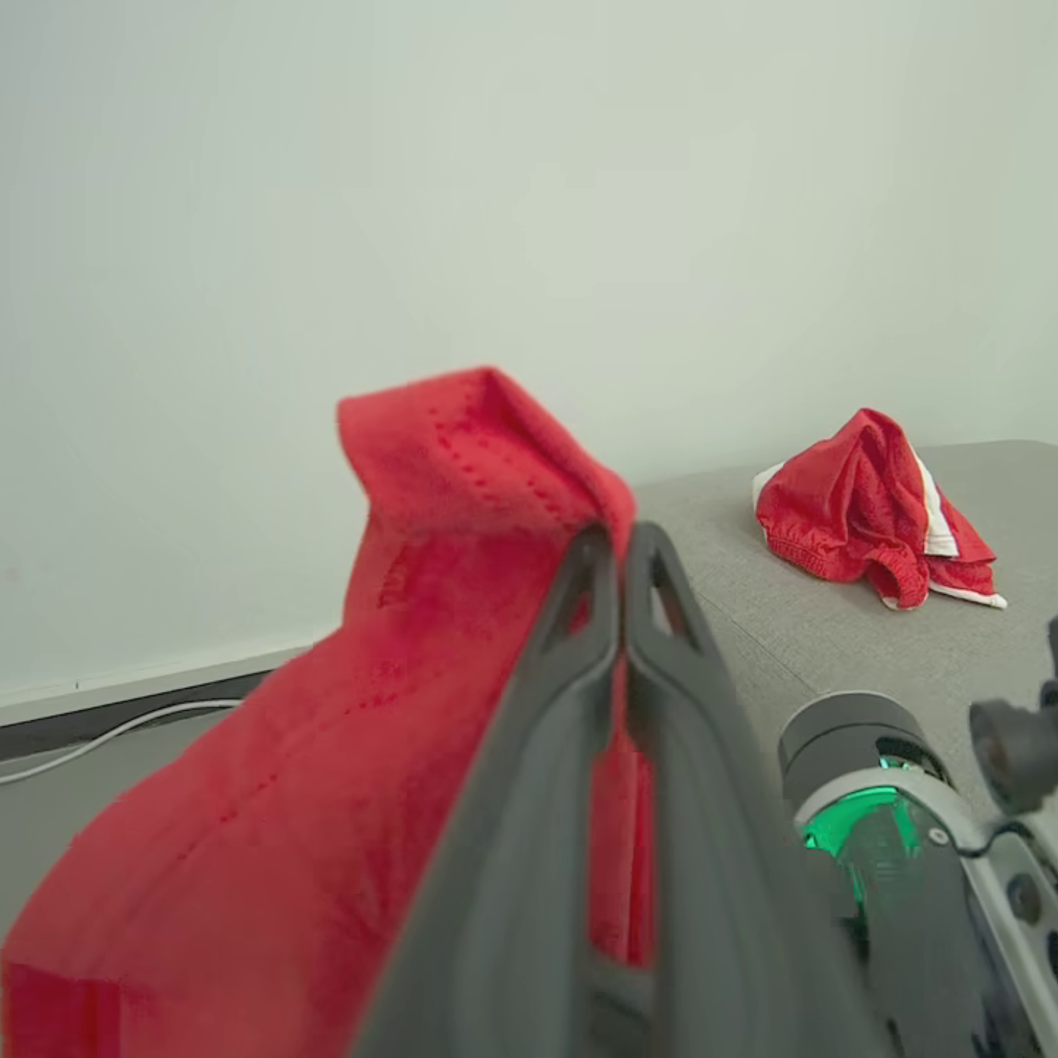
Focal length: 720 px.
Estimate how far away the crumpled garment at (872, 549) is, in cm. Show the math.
Physical span: about 10.5 cm
Edges: (830, 581), (944, 497)
Apparent span = sqrt((944 - 830)^2 + (581 - 497)^2) = 142 px
Depth = focal length * physical span / apparent span = 720 * 10.5 / 142 = 53.2 cm
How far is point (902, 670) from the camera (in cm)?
47.3
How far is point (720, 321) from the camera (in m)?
0.808
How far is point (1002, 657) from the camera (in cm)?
48.5
